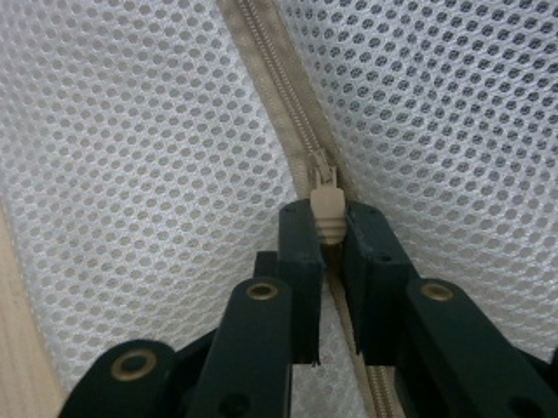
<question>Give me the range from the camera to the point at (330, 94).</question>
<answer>10 cm.</answer>
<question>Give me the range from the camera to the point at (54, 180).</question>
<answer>10 cm.</answer>
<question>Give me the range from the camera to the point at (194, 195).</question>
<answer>10 cm.</answer>
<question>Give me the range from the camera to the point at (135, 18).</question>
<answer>10 cm.</answer>
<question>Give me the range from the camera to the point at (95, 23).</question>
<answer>10 cm.</answer>
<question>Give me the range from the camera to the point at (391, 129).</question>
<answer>9 cm.</answer>
